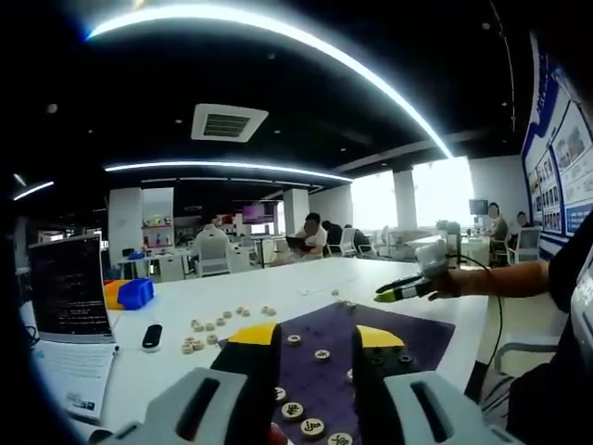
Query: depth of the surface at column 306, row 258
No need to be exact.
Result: Approx. 2.6 metres
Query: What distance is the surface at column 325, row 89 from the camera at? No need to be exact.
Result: Approx. 2.0 metres
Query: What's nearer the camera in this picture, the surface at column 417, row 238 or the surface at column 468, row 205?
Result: The surface at column 468, row 205
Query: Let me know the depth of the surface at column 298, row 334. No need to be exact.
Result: Approx. 0.4 metres
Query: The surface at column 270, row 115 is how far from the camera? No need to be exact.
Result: Approx. 2.4 metres
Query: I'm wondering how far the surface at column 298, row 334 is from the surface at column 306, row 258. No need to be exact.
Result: Approx. 2.2 metres
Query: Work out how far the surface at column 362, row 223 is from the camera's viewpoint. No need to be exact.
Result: Approx. 5.8 metres
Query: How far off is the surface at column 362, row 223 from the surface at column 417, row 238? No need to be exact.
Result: Approx. 1.8 metres
